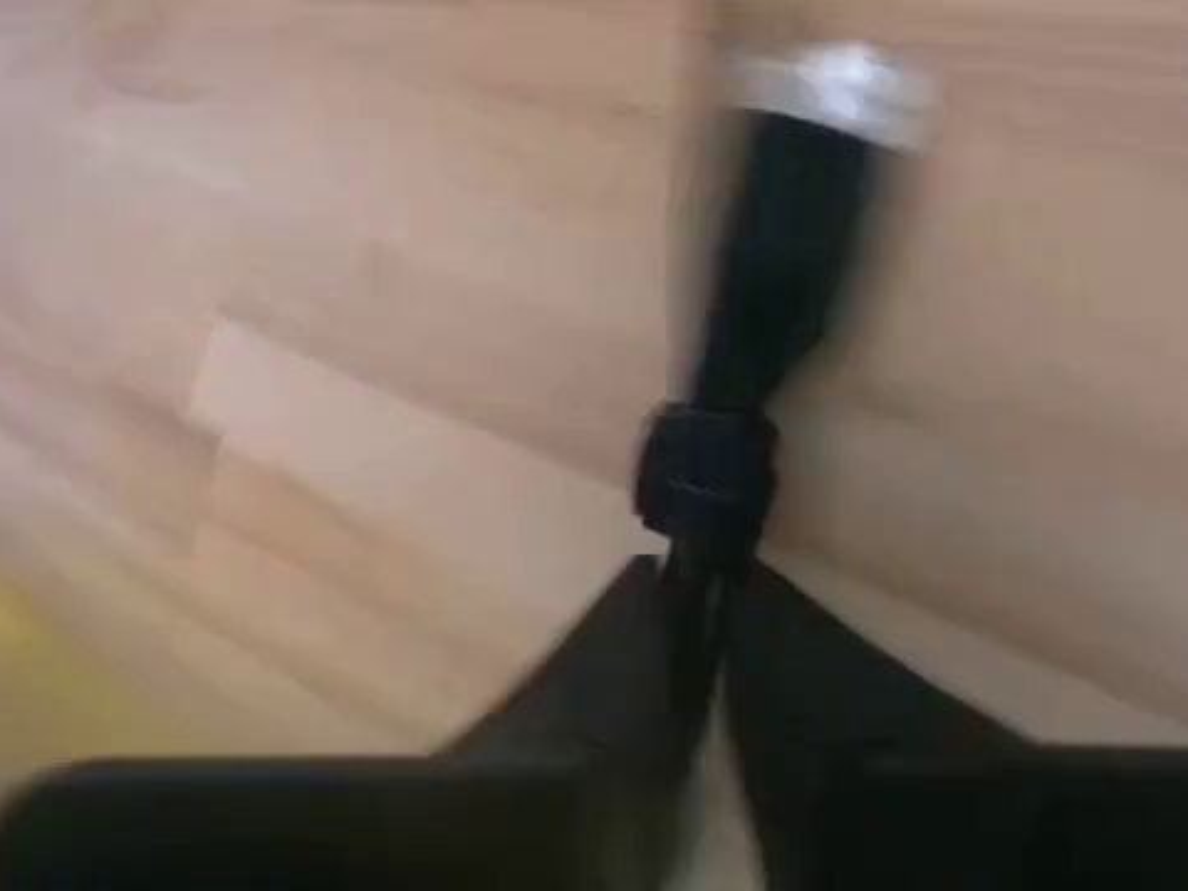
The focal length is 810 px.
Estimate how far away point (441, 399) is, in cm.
13.9
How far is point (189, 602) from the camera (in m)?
0.163
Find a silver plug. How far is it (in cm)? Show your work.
Location: (830, 87)
Edge pixels: (748, 59), (919, 109)
Span in the image = √((919 - 748)² + (109 - 59)²) = 178 px
Physical span ≈ 2.6 cm
Depth = focal length × physical span / span in the image = 810 × 2.6 / 178 = 11.8 cm
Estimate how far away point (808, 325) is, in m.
0.107
